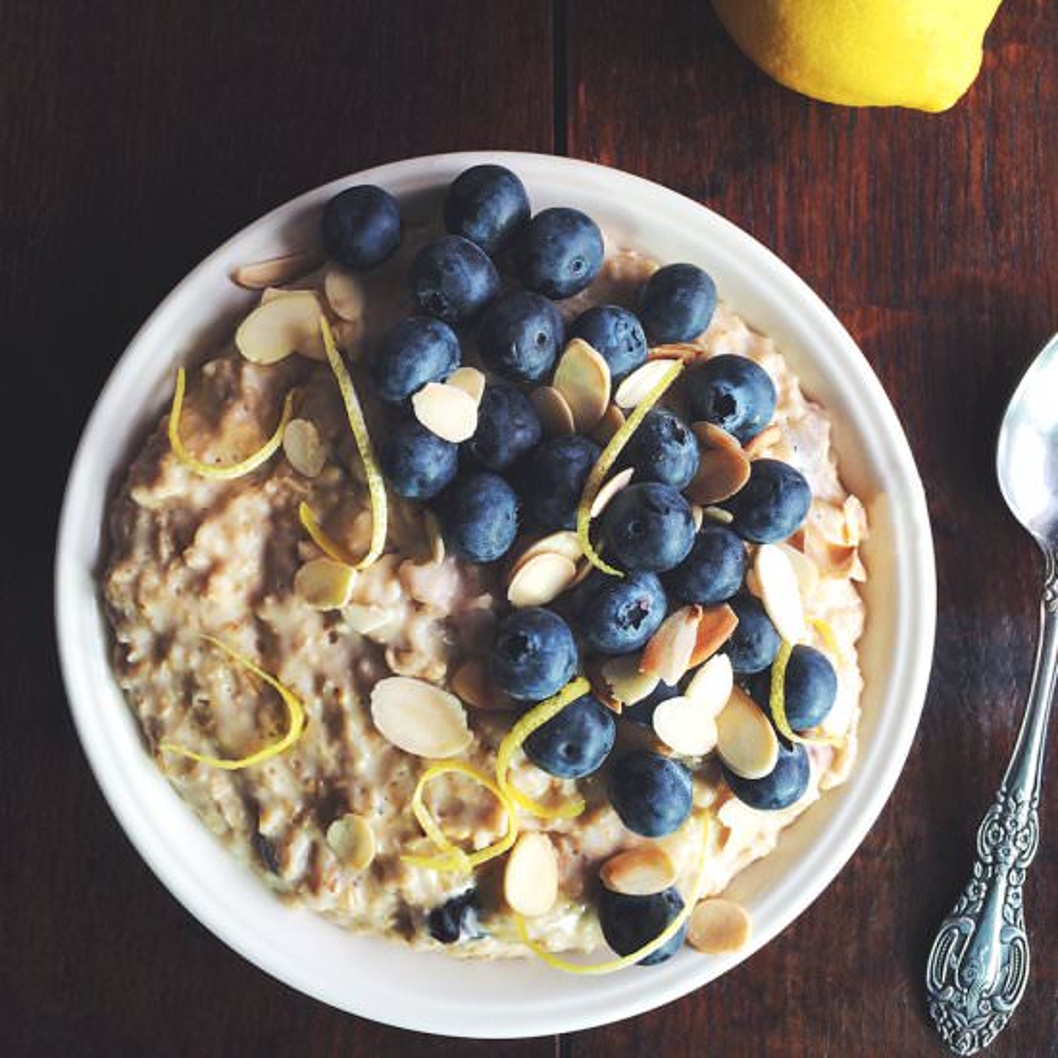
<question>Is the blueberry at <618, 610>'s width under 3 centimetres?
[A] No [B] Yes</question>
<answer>[B]</answer>
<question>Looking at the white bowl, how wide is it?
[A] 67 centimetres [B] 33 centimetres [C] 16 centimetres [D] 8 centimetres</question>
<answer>[C]</answer>
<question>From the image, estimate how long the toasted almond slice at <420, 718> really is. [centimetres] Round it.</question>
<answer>2 centimetres</answer>
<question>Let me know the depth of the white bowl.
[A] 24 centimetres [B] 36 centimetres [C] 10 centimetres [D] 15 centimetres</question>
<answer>[B]</answer>
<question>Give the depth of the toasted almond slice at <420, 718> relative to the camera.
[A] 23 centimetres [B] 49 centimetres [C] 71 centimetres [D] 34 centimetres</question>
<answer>[D]</answer>
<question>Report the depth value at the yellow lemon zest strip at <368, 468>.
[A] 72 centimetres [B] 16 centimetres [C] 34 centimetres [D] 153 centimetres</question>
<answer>[C]</answer>
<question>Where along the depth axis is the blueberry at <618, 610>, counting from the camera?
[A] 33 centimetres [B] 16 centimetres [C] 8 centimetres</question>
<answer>[A]</answer>
